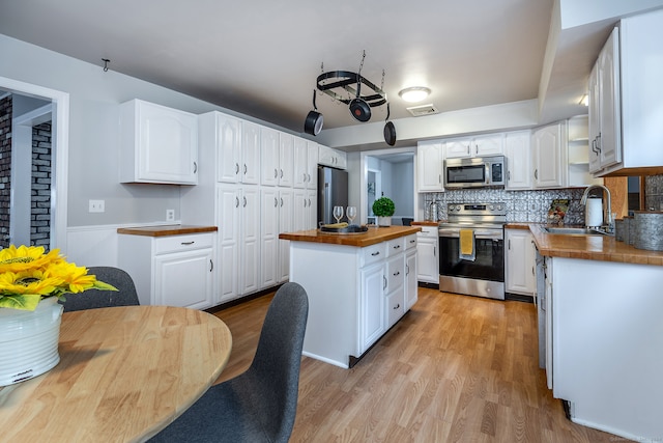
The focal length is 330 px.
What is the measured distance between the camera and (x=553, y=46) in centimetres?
208

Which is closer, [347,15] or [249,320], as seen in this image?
[347,15]

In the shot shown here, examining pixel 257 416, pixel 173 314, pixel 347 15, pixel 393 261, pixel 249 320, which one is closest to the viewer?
pixel 257 416

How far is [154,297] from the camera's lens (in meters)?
2.83

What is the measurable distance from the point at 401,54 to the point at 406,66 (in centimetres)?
26

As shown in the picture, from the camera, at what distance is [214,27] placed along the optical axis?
233 centimetres

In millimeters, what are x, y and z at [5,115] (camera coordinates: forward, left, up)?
(3693, 3701, 1200)

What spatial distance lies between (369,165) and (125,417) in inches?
276

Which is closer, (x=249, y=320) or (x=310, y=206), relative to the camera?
(x=249, y=320)

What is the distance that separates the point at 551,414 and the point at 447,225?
2.68 m

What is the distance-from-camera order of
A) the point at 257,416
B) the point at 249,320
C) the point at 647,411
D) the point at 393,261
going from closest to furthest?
1. the point at 257,416
2. the point at 647,411
3. the point at 393,261
4. the point at 249,320

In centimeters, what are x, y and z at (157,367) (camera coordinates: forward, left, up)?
(81, 43, -36)

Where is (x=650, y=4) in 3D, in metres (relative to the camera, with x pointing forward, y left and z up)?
(1.61, -1.58, 1.07)

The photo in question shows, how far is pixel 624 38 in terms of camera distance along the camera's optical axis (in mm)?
1671

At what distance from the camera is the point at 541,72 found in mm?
3055

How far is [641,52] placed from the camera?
64.6 inches

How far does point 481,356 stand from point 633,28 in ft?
7.05

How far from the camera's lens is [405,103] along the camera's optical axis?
12.9 feet

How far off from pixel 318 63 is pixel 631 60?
2152mm

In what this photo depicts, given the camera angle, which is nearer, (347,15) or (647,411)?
(647,411)

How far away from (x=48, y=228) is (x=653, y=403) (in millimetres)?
5092

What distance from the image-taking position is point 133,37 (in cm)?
246

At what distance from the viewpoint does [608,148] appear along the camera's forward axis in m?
1.87
